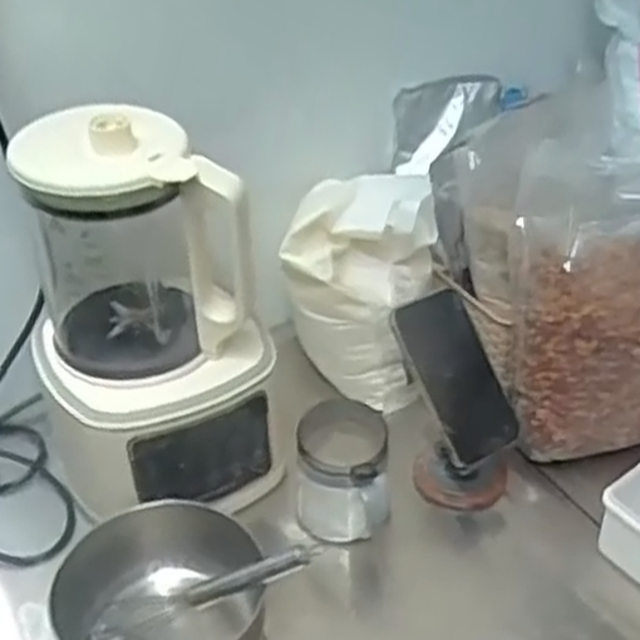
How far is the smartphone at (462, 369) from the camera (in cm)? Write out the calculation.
Edges: (420, 298), (491, 457)
Real size across the view ≈ 16.2 cm
Apparent size = √((491 - 420)² + (457 - 298)²) = 174 px
Focal length ≈ 910 px
Depth = focal length × real size / apparent size = 910 × 16.2 / 174 = 84.7 cm
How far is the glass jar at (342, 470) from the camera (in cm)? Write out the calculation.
Edges: (341, 397), (341, 543)
Real size across the view ≈ 13.3 cm
Apparent size = 543 - 397 = 146 px
Depth = focal length × real size / apparent size = 910 × 13.3 / 146 = 82.9 cm
